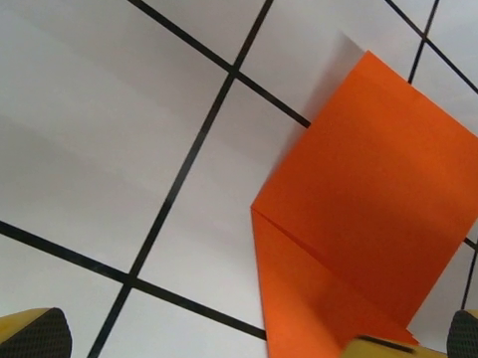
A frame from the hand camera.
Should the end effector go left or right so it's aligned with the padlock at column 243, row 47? padlock not visible
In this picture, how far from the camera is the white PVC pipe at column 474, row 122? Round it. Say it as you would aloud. not in the image
